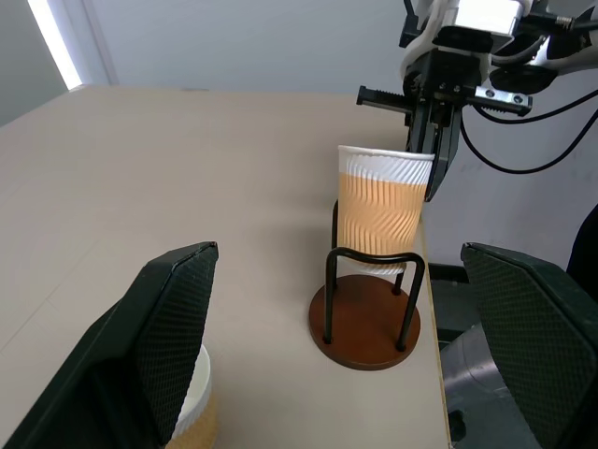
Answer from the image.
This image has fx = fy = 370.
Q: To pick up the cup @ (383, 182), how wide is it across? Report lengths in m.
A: ~0.059 m
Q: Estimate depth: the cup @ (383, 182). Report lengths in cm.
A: ~24.6 cm
